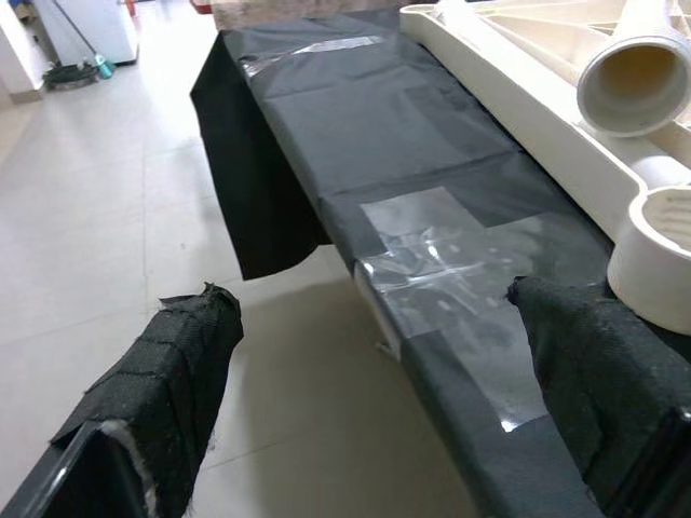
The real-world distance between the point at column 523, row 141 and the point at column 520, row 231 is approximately 0.105 m.
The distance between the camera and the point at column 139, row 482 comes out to 0.064 m.
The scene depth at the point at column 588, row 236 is 0.223 m.
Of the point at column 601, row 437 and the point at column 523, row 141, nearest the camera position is the point at column 601, row 437.
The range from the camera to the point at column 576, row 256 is 0.212 m.
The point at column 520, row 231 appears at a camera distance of 0.229 m.
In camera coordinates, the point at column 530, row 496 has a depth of 0.127 m.
